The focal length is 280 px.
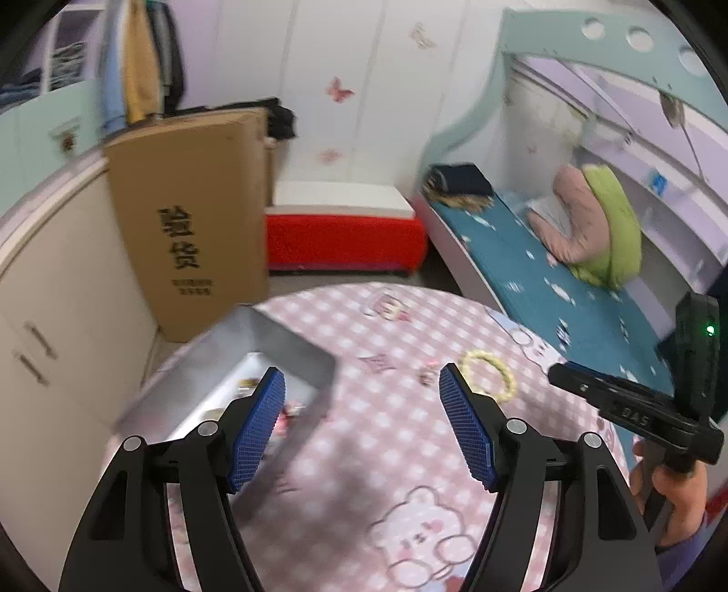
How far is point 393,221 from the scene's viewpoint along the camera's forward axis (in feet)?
4.037

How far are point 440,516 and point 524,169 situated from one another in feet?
6.348

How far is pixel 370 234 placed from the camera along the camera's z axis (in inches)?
48.96

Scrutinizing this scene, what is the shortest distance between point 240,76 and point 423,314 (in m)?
1.333

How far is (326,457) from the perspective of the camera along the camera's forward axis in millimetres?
198

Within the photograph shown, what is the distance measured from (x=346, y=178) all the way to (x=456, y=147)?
640 mm

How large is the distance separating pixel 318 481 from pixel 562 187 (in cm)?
167.8

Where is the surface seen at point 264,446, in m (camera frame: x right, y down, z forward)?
(-0.034, 0.051, 0.088)

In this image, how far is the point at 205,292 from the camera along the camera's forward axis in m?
0.858

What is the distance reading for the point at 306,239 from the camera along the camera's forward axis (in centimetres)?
119.3

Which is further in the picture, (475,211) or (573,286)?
(475,211)

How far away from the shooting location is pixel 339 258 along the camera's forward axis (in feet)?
4.299

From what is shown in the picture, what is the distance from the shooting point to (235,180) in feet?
2.036

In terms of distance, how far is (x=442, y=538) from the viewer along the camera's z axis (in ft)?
0.509

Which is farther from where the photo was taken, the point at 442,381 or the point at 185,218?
the point at 185,218

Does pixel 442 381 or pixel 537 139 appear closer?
pixel 442 381

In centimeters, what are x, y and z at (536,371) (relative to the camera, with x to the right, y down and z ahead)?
(21.5, 8.3, 28.7)

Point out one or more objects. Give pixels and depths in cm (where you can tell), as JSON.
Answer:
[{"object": "pink checked cloth", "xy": [364, 446], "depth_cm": 20.9}, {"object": "grey open box", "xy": [255, 364], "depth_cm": 24.6}, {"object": "small pink trinket", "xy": [427, 374], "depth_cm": 26.8}, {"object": "pale yellow bead bracelet", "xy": [490, 374]}, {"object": "red bench", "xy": [341, 237], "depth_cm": 122.4}, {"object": "tall cardboard carton", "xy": [191, 214], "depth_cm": 65.6}]
